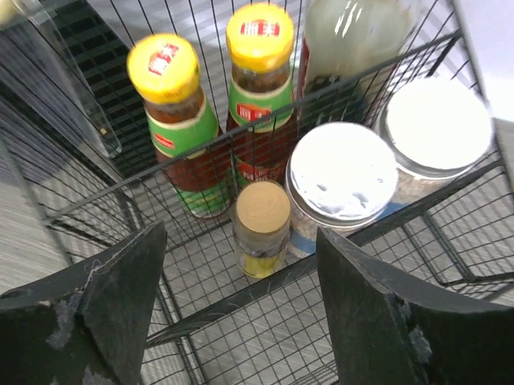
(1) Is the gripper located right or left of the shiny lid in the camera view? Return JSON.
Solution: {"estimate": "left"}
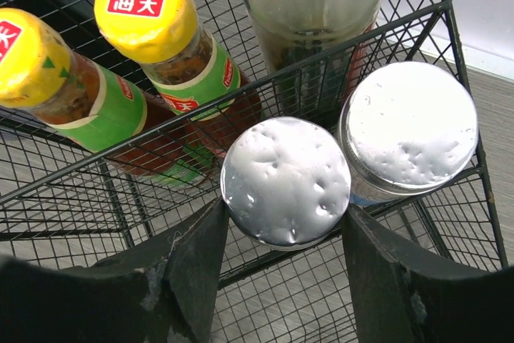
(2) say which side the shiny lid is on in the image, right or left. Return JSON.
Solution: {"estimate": "left"}
